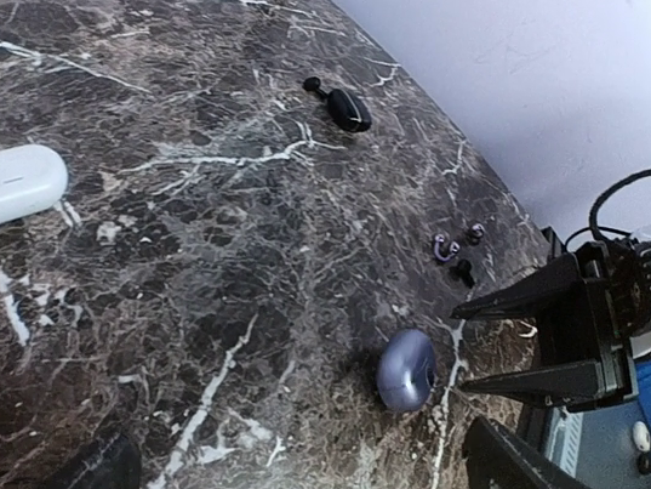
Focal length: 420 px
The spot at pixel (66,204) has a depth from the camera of 0.199 metres.
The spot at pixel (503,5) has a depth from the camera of 0.604 metres.
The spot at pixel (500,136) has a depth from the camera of 0.709 metres.
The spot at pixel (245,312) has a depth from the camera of 0.239 metres.
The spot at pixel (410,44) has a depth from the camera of 0.722 metres.
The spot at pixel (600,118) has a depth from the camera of 0.597 metres.
